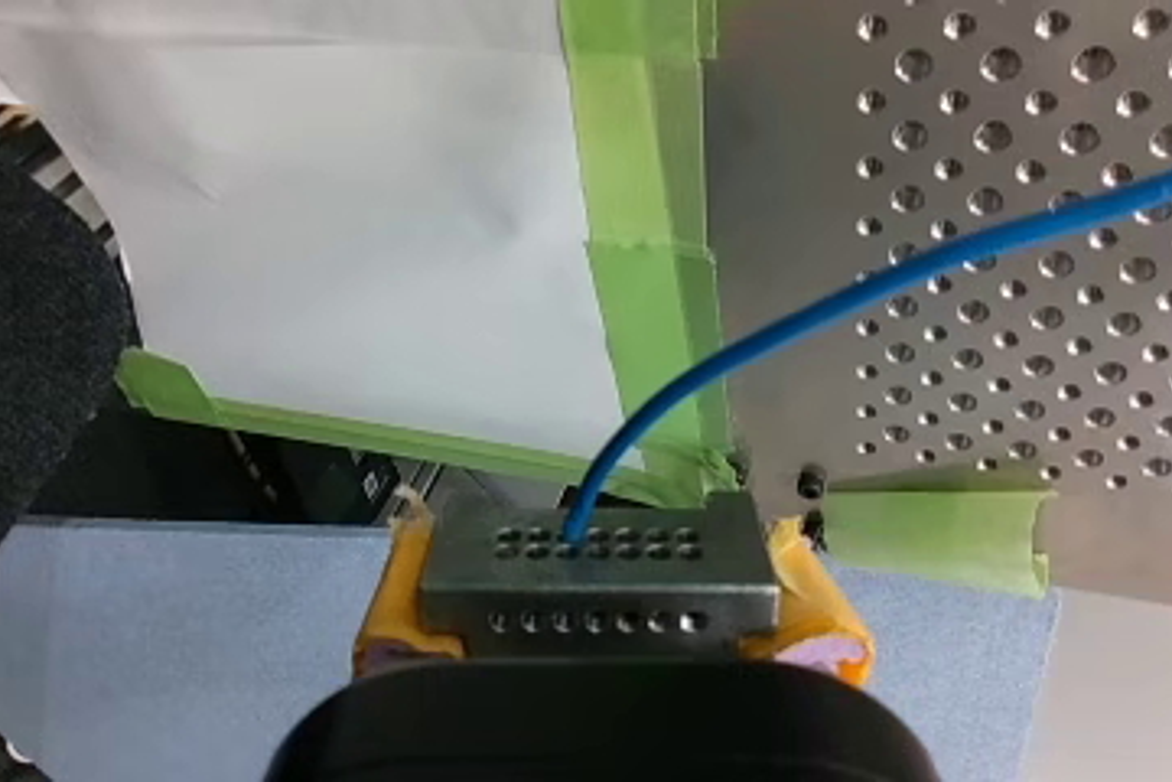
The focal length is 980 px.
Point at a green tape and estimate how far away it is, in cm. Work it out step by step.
Location: (952, 535)
Edges: (828, 544), (1033, 544)
Span in pixels = 1033 − 828 = 205 px
Actual span ≈ 7.5 cm
Depth = focal length × actual span ÷ span in pixels = 980 × 7.5 ÷ 205 = 35.9 cm
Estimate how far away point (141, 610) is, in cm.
52.1
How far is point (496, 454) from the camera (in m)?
0.454
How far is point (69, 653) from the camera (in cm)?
56.0
